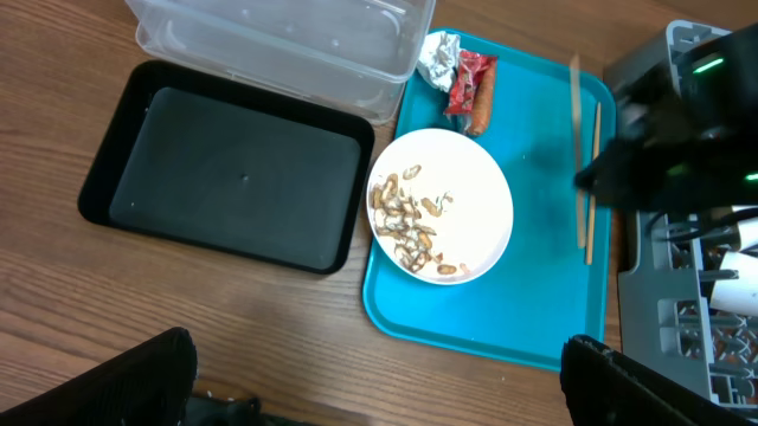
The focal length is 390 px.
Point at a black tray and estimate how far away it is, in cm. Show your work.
Position in the image: (230, 166)
Edge pixels: (208, 246), (246, 86)
Size in the image = sqrt((246 - 208)^2 + (246 - 86)^2) = 164 px
Real size ≈ 18.9 cm
Depth = focal length * real size / size in the image = 390 * 18.9 / 164 = 44.9 cm
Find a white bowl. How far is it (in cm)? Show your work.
Position in the image: (458, 172)
Edge pixels: (439, 129), (439, 283)
Size in the image = 283 - 129 = 154 px
Real size ≈ 18.4 cm
Depth = focal length * real size / size in the image = 390 * 18.4 / 154 = 46.6 cm
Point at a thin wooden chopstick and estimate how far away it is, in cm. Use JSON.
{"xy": [598, 111], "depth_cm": 55.5}
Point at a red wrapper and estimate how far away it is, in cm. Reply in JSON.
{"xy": [475, 63], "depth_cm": 50.2}
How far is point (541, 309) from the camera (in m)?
0.475
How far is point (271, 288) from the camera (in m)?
0.421
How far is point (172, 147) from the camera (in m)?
0.434
